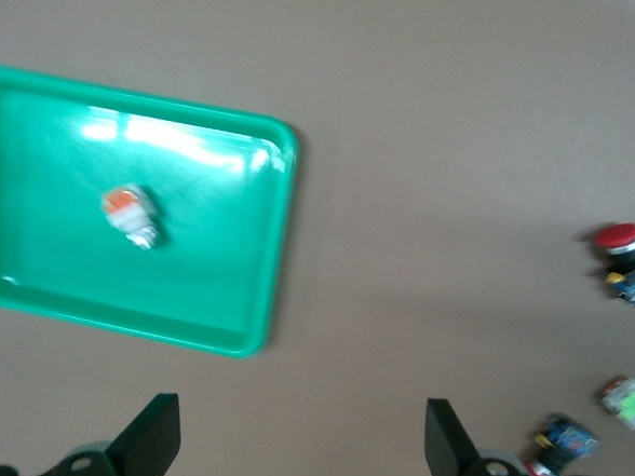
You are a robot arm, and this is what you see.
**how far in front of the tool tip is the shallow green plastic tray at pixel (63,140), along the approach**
The forward distance from the fingertips along the approach axis to the shallow green plastic tray at pixel (63,140) is 29.3 centimeters.

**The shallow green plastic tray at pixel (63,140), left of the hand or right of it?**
To reach the shallow green plastic tray at pixel (63,140), the hand has to go left.

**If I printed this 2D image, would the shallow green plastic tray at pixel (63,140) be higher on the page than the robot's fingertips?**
Yes.

